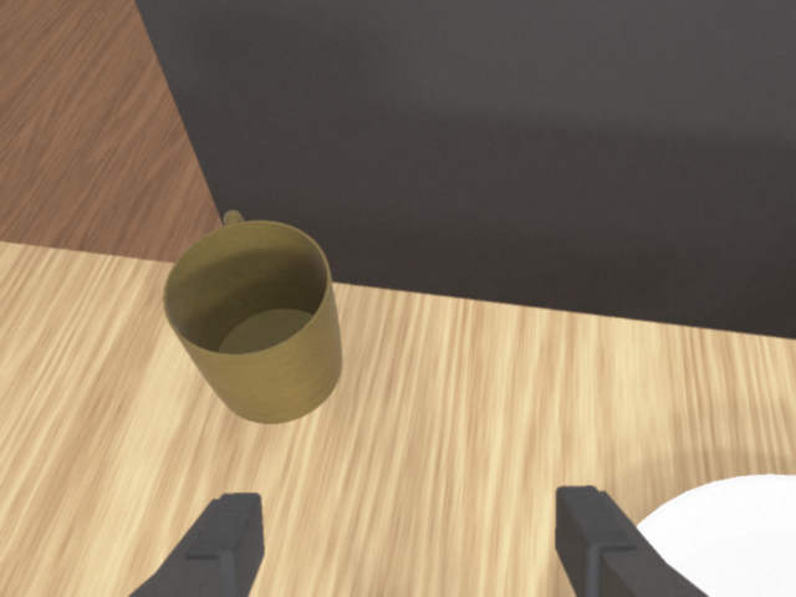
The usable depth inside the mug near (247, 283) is 3.1 inches.
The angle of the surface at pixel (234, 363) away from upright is 0 degrees.
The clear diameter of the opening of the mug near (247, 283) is 3.1 inches.
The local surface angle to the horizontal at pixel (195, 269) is 90 degrees.
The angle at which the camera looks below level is 56 degrees.
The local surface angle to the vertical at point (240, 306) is 3 degrees.
